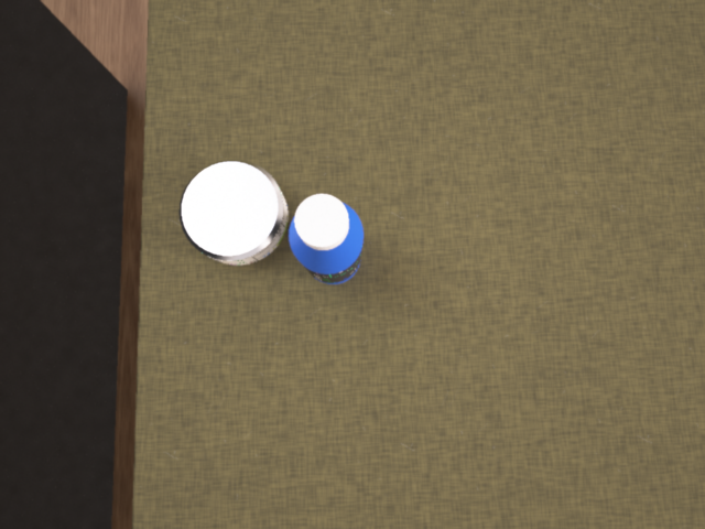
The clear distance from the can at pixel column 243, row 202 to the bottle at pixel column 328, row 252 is 2 cm.
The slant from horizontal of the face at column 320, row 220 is 0 degrees.
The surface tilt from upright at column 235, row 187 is 90 degrees.
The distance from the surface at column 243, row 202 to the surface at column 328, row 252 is 12 cm.
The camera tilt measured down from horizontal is 83 degrees.
